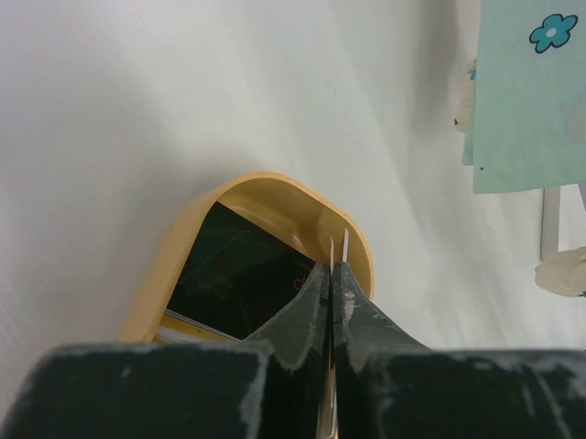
Tell me the distance from the viewpoint to the spot at (346,63). Tell me briefly. Depth: 27 centimetres.
Tell me the distance from the viewpoint to the spot at (568,121). Tell me briefly. Depth: 20 centimetres.
Tell me the distance from the viewpoint to the spot at (91,169). Tell me briefly. Depth: 18 centimetres.
Tell me the distance from the viewpoint to the spot at (27,143). Tell me briefly. Depth: 16 centimetres.
Tell me the distance from the viewpoint to the spot at (573,245). Tell me briefly. Depth: 49 centimetres.
Tell me the distance from the viewpoint to the spot at (270,267). Tell me briefly. Depth: 20 centimetres.
